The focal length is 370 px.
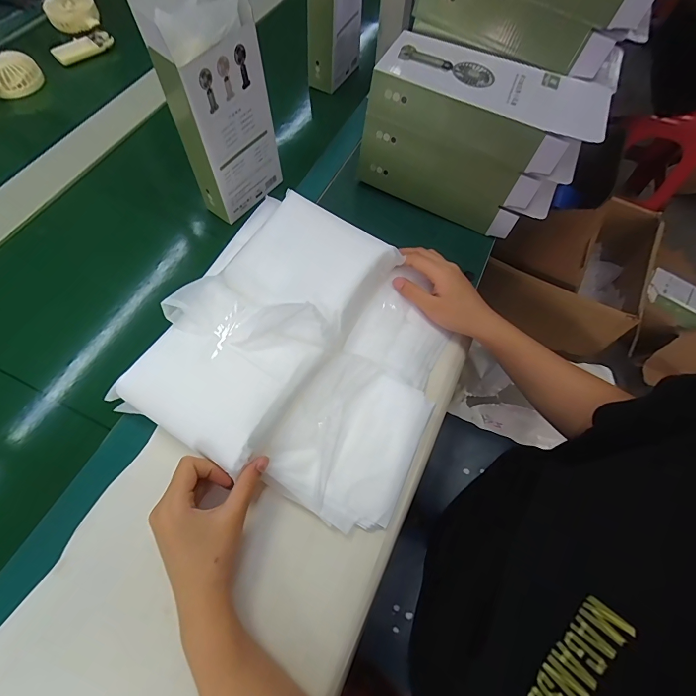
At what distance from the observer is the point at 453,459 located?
0.536 meters

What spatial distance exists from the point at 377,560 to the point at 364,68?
79.6 cm

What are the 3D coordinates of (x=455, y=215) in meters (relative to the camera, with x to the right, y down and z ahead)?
(0.149, -0.184, 0.511)

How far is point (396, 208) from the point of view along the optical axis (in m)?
0.536

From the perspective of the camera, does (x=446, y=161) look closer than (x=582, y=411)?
No

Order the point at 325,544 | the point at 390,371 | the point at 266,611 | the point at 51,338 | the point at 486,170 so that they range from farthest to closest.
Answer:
the point at 51,338, the point at 486,170, the point at 390,371, the point at 325,544, the point at 266,611

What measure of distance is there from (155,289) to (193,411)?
0.221 m

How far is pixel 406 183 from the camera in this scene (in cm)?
50.8

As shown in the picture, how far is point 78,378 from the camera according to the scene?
413 mm

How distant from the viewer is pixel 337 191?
54.2 cm

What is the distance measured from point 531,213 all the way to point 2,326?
2.277 feet

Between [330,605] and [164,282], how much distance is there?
0.410 meters

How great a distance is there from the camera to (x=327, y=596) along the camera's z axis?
0.332 metres

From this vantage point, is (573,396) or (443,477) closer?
(573,396)

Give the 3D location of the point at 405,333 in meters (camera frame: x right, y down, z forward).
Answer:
(0.066, -0.017, 0.419)

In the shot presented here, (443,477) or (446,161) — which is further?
(443,477)

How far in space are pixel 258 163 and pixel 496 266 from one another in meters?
0.637

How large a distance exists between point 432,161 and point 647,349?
111.3 centimetres

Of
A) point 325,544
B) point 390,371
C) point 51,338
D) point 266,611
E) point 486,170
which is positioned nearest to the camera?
point 266,611

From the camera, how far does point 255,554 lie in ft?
1.090

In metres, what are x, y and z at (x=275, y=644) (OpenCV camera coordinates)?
(-0.060, 0.245, 0.305)

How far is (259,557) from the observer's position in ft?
1.089

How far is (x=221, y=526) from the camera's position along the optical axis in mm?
294
